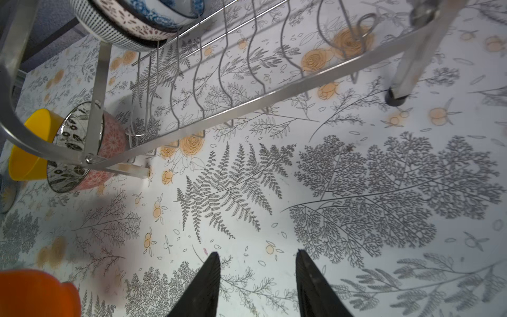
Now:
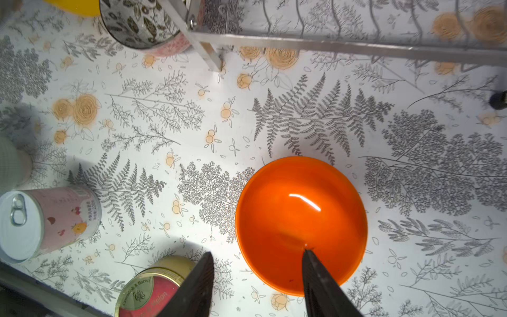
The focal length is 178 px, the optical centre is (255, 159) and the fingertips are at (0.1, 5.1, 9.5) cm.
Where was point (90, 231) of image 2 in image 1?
out of view
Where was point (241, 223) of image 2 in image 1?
out of view
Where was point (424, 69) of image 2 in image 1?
[310, 101]
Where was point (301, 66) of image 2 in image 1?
[208, 145]
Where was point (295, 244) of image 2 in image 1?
out of view
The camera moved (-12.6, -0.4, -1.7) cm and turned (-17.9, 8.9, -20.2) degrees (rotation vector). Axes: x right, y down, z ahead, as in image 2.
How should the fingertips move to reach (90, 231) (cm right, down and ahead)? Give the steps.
Same point in image 1: out of view, so can't triangulate
Estimated depth: about 23.8 cm
Right of the camera: about -22.3 cm
Down from the camera: about 8.9 cm
From the fingertips = (right, down, depth) - fingertips = (-22.3, 8.9, 23.8) - (0.1, 5.1, 9.5) = (-22.4, 3.8, 14.3) cm
Between the fingers? no
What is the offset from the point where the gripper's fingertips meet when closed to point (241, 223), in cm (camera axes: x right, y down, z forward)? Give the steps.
Same point in image 1: out of view, so can't triangulate
Estimated depth: about 16.6 cm
Right of the camera: about -1.4 cm
Down from the camera: about 5.6 cm
From the fingertips = (right, down, depth) - fingertips = (-1.4, 5.6, 16.6) - (0.1, 5.1, 9.5) = (-1.5, 0.5, 7.1) cm
Between the fingers? no
